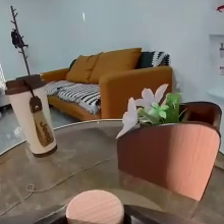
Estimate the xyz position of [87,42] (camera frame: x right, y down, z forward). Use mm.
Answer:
(-315, -929, 1953)

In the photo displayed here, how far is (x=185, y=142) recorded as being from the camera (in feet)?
0.62

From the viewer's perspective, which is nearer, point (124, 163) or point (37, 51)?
point (124, 163)

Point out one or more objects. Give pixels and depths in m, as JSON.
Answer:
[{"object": "orange sofa", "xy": [105, 79], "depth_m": 0.879}, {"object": "tall cream tumbler", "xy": [33, 116], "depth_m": 0.297}, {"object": "table", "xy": [12, 181], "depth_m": 0.268}]

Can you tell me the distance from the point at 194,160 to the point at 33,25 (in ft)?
10.46

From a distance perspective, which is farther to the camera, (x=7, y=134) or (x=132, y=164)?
(x=7, y=134)

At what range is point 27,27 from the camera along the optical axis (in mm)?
2393

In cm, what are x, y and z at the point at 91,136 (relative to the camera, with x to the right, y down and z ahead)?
(-6.0, 7.1, 42.9)

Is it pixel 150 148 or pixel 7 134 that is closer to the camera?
pixel 150 148

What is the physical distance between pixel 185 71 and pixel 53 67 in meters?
2.43

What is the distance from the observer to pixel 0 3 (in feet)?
6.72

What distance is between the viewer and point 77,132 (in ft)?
1.51

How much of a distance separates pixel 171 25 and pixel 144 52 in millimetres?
326

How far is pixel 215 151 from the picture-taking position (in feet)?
0.55

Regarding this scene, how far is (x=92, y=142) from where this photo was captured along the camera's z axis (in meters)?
0.40

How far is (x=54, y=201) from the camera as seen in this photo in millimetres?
224

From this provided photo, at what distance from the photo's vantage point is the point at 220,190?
0.21m

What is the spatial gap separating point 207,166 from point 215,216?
83mm
